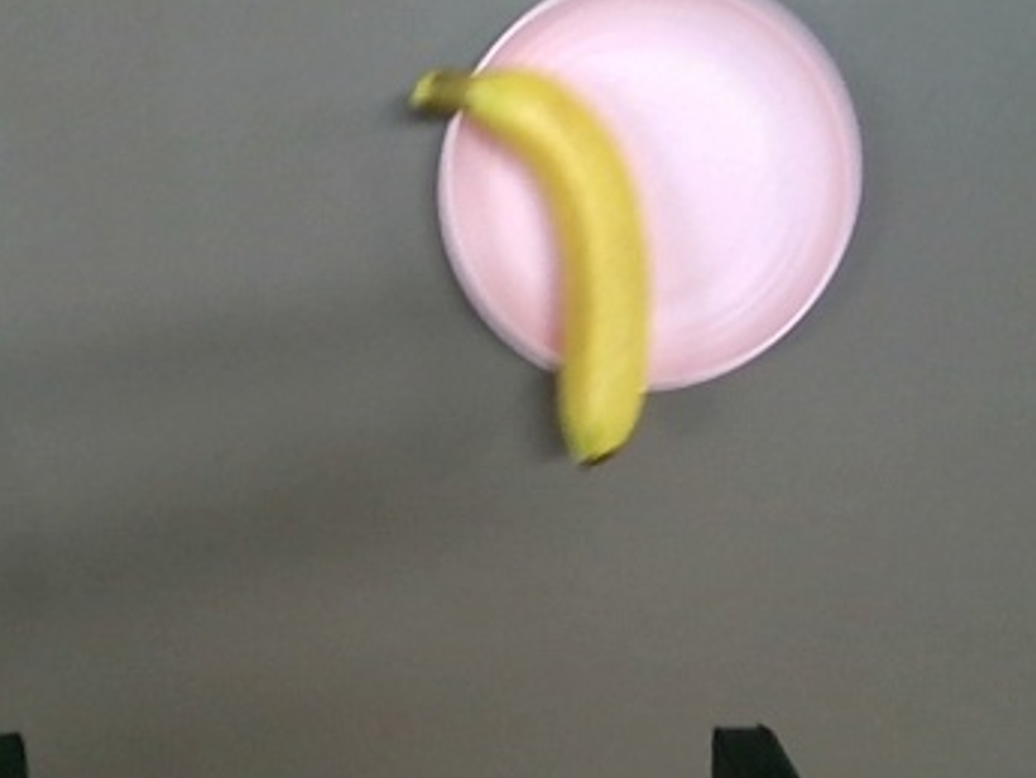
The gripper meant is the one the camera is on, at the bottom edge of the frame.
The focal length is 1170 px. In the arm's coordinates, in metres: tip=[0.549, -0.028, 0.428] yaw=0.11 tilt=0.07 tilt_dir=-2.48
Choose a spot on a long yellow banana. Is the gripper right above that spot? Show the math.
Long yellow banana: pixel (533, 112)
Spot straight below the gripper: (469, 314)
Offset right in the picture ≈ 0.032 m
Offset up in the picture ≈ 0.098 m
Picture right, in the arm's axes = (cos(yaw), sin(yaw)) = (cos(0.11), sin(0.11)) = (0.994, 0.110)
Picture up, in the arm's axes = (-sin(yaw), cos(yaw)) = (-0.110, 0.994)
Move = offset right * picture right + offset up * picture up = 0.032 * (0.994, 0.110) + 0.098 * (-0.110, 0.994) = (0.021, 0.101) m
New position = tip + move = (0.549, -0.028) + (0.021, 0.101) = (0.570, 0.073) m
Length of the move = sqrt(0.021^2 + 0.101^2) = 0.103 m
Lined up (within 0.02 m)? 0.103 >= 0.02, so no
